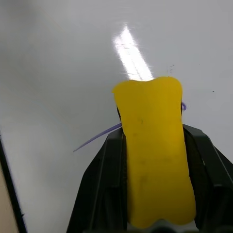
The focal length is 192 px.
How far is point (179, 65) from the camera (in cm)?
12.4
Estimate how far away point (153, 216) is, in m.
0.071
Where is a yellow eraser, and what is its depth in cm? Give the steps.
Location: (155, 145)
Opposite edges: (146, 81), (162, 218)
Size in pixels = √((162 - 146)² + (218 - 81)²) = 138 px
Physical size ≈ 5.8 cm
Distance from the camera = focal length × physical size / size in pixels = 192 × 5.8 / 138 = 8.1 cm
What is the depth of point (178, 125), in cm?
8.2
